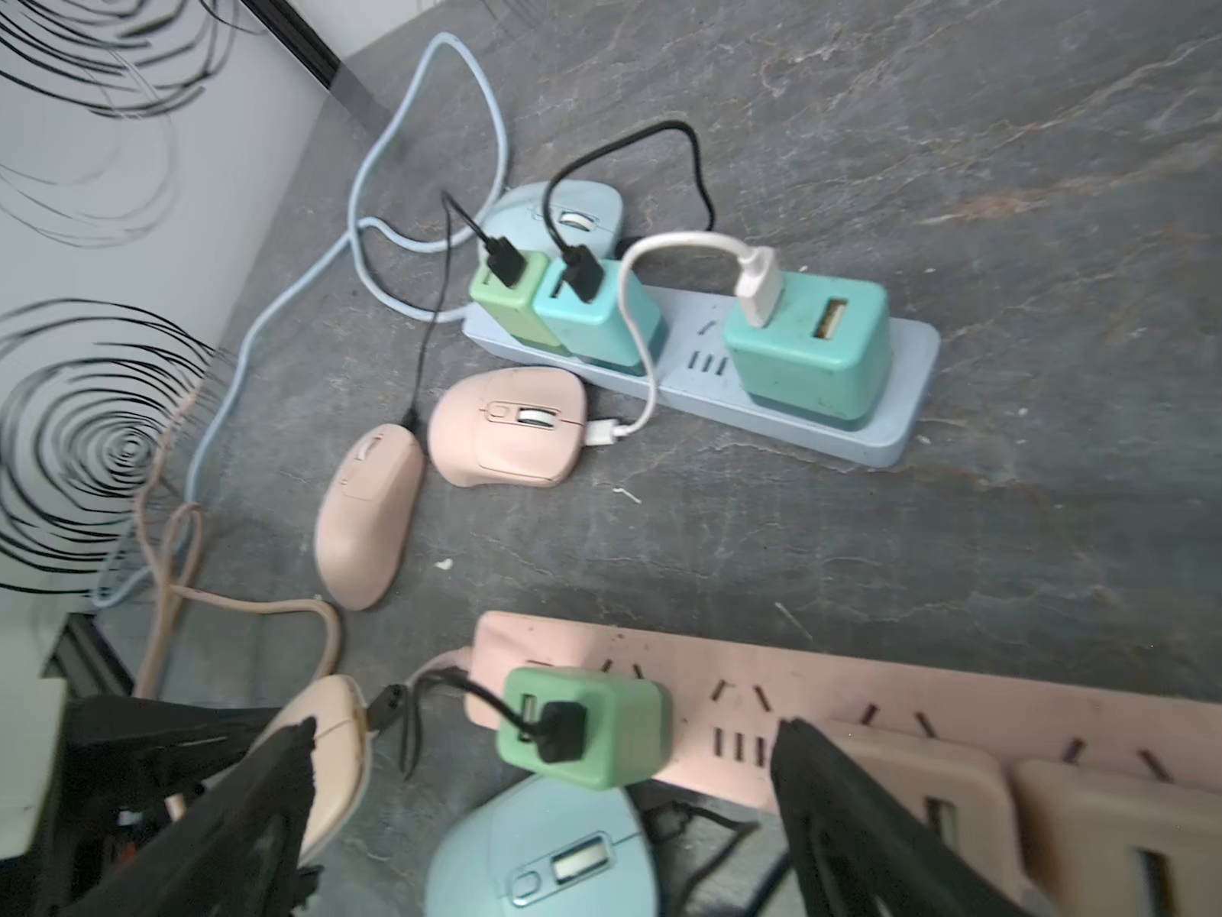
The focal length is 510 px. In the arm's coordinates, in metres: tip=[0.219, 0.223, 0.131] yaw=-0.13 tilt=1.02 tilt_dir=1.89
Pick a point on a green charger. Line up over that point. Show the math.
Green charger: pixel (625, 710)
Where the gripper would land: (717, 729)
Offset right in the picture ≈ -0.013 m
Offset up in the picture ≈ 0.005 m
Picture right, in the arm's axes = (cos(yaw), sin(yaw)) = (cos(-0.13), sin(-0.13)) = (0.992, -0.130)
Picture up, in the arm's axes = (-sin(yaw), cos(yaw)) = (0.130, 0.992)
Move = offset right * picture right + offset up * picture up = -0.013 * (0.992, -0.130) + 0.005 * (0.130, 0.992) = (-0.012, 0.007) m
Goal = tip + move = (0.219, 0.223) + (-0.012, 0.007) = (0.207, 0.230) m
Length of the move = sqrt((-0.012)^2 + 0.007^2) = 0.014 m
Already lined up (within 0.02 m)? 0.014 < 0.02, so yes
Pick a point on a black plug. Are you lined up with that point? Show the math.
Black plug: pixel (563, 733)
Where the gripper would land: (717, 729)
Offset right in the picture ≈ -0.023 m
Offset up in the picture ≈ 0.000 m
Picture right, in the arm's axes = (cos(yaw), sin(yaw)) = (cos(-0.13), sin(-0.13)) = (0.992, -0.130)
Picture up, in the arm's axes = (-sin(yaw), cos(yaw)) = (0.130, 0.992)
Move = offset right * picture right + offset up * picture up = -0.023 * (0.992, -0.130) + 0.000 * (0.130, 0.992) = (-0.023, 0.003) m
Goal = tip + move = (0.219, 0.223) + (-0.023, 0.003) = (0.196, 0.226) m
Length of the move = sqrt((-0.023)^2 + 0.003^2) = 0.023 m
Lined up (within 0.02 m)? 0.023 >= 0.02, so no
